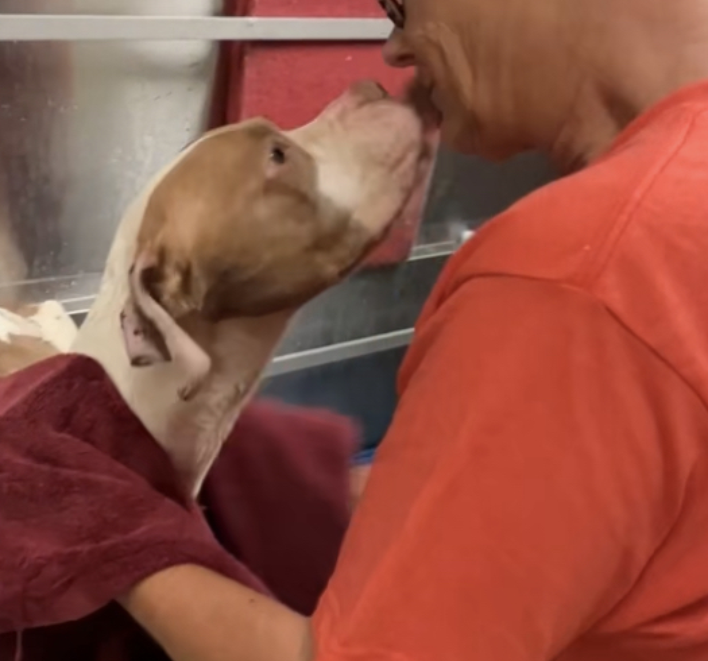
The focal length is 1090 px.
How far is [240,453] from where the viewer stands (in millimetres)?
1071

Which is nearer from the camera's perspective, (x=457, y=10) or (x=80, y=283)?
(x=457, y=10)

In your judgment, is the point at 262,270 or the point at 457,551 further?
the point at 262,270

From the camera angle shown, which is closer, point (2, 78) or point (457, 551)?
point (457, 551)

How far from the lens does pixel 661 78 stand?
2.28 feet

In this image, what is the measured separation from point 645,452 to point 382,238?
53 centimetres

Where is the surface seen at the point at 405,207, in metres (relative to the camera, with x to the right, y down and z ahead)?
(0.05, -0.12, 1.05)

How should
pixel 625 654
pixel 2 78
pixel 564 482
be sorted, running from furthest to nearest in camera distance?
pixel 2 78, pixel 625 654, pixel 564 482

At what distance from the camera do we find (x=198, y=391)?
38.4 inches

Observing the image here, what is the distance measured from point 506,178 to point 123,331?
1.07 meters

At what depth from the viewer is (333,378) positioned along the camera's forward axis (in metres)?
1.68

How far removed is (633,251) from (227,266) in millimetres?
485

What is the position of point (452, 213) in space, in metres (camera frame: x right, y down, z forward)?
(0.16, -0.19, 1.81)

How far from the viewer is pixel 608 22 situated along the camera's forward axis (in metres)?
0.69

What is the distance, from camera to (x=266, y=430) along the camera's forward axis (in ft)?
3.54

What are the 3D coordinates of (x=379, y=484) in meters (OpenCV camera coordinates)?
(0.01, 0.09, 0.61)

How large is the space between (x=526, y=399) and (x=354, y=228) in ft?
1.58

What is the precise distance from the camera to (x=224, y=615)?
722 millimetres

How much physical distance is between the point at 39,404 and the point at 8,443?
0.04 metres

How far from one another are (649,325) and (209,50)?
969mm

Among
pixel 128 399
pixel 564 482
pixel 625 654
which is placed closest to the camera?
pixel 564 482

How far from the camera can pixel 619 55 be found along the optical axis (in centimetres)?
69

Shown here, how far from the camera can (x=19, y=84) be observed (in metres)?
1.25
